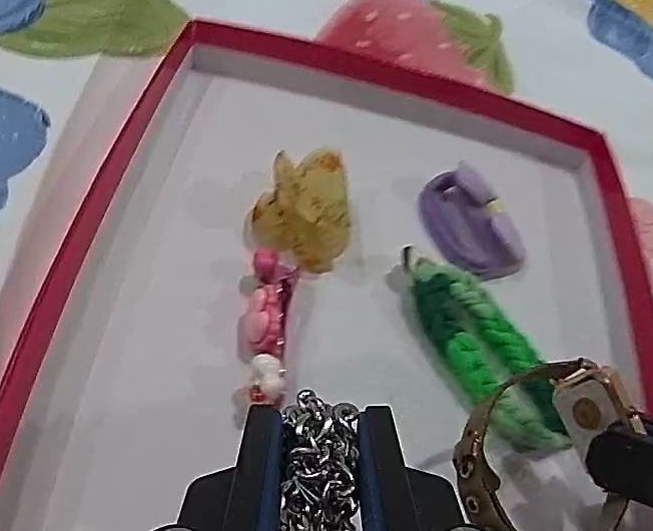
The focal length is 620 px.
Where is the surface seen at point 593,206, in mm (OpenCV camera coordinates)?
(130, -29, 281)

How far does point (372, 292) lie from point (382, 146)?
8.1cm

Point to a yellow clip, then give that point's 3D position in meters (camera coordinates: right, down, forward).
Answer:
(299, 208), at (-0.009, -0.020, 0.218)

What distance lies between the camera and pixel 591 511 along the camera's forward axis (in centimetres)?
19.2

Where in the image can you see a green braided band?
(472,335)

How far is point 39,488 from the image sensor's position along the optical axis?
152 mm

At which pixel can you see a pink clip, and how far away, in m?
(268, 328), 0.193 m

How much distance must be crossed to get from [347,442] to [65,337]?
0.102 metres

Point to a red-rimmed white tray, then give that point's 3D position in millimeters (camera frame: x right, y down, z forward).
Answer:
[617,208], at (133, -26, 261)

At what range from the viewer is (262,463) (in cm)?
9.9

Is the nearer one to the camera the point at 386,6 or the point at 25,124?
the point at 25,124

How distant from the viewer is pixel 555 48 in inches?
13.83

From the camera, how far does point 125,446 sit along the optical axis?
0.554 feet

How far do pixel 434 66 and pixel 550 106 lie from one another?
2.74 inches

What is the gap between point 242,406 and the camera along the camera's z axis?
0.189 metres

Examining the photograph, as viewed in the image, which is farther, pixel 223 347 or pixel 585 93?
pixel 585 93

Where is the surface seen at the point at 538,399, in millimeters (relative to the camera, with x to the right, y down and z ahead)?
(71, 45, 196)

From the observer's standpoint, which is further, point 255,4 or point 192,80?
point 255,4

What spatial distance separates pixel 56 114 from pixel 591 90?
0.299 metres

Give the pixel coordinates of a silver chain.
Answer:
(318,492)

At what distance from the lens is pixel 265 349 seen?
19.2 centimetres

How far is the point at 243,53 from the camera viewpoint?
11.02 inches

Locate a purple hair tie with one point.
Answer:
(468, 224)
